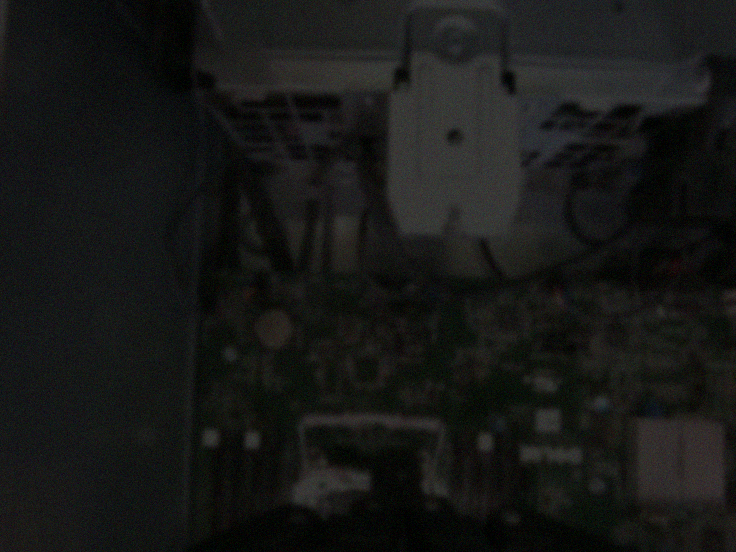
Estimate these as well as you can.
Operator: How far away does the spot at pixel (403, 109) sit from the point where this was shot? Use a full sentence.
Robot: The range from the camera to the spot at pixel (403, 109) is 16.5 cm.
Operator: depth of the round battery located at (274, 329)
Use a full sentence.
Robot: The range from the camera to the round battery located at (274, 329) is 23.7 cm.
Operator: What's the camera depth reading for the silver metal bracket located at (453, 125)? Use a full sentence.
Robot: The silver metal bracket located at (453, 125) has a depth from the camera of 16.5 cm.
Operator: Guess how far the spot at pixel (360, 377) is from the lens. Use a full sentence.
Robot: From where the picture was taken, the spot at pixel (360, 377) is about 24.1 cm away.
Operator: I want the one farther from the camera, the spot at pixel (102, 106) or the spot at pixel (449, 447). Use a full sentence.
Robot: Comparing the spot at pixel (102, 106) with the spot at pixel (449, 447), the object at greater depth is the spot at pixel (449, 447).
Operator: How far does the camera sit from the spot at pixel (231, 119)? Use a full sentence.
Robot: Looking through the camera, the spot at pixel (231, 119) is about 19.8 cm away.
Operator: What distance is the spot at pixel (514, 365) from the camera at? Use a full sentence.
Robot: The distance from the camera to the spot at pixel (514, 365) is 24.1 cm.
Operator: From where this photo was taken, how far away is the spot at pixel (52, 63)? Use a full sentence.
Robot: The estimated depth of the spot at pixel (52, 63) from the camera is 12.0 cm.
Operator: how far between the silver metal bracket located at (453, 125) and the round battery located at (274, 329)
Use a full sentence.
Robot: The silver metal bracket located at (453, 125) and the round battery located at (274, 329) sit about 13.4 cm from each other.
